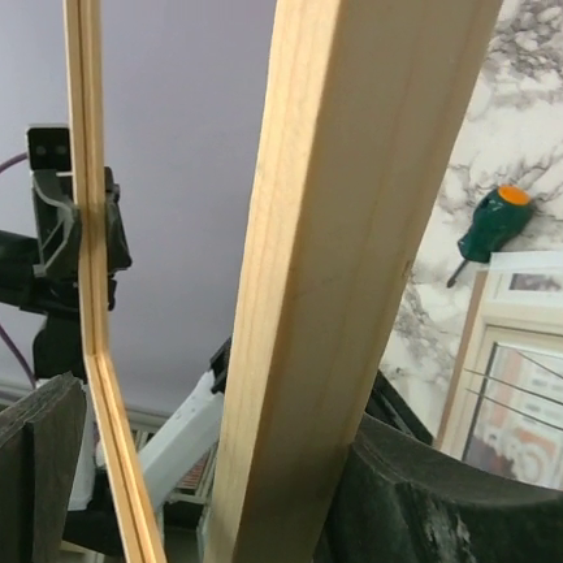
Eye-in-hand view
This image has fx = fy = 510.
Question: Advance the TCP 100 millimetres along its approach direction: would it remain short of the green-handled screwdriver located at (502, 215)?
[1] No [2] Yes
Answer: [2]

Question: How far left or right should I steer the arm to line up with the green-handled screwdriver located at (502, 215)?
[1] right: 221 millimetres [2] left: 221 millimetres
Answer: [1]

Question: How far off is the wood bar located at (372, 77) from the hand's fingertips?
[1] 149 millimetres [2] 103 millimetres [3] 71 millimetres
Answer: [2]

